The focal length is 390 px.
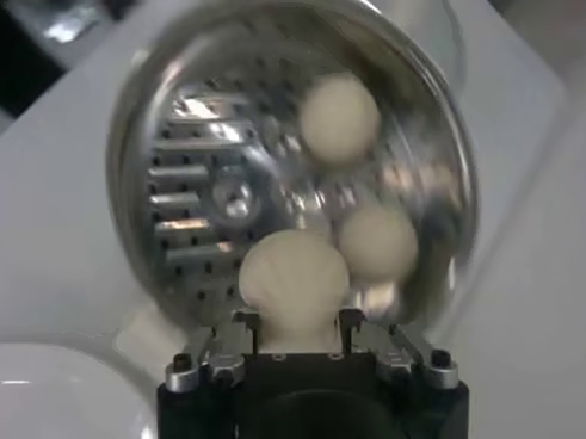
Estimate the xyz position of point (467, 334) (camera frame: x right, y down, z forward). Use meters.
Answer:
(0.241, 0.159, 0.547)

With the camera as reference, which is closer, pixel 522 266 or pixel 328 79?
pixel 328 79

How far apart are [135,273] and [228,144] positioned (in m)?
0.15

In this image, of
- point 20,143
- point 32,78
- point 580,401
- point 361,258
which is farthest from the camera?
point 32,78

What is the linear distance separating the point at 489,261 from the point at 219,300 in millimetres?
449

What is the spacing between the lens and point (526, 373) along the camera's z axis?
20.99 inches

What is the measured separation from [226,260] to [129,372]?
0.19m

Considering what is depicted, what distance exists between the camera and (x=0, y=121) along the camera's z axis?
0.84 meters

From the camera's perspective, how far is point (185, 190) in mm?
332

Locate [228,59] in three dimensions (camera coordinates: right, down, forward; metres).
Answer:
(-0.059, -0.146, 0.359)

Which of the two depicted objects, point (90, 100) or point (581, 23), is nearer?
point (90, 100)

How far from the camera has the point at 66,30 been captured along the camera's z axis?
0.95 m

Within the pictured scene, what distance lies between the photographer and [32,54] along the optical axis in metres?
0.82

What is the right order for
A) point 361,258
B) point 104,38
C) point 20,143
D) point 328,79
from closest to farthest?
point 361,258 → point 328,79 → point 20,143 → point 104,38

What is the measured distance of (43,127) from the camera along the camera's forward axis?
0.44 meters

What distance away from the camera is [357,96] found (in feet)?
1.15

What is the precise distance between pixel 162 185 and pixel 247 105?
107mm

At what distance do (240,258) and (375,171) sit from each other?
16.0 cm

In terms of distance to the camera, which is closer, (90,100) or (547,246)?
(90,100)

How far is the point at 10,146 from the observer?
1.391 ft

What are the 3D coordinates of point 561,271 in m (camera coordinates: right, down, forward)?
(0.384, 0.074, 0.569)

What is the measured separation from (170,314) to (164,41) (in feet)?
0.62

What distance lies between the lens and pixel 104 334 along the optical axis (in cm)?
42.5
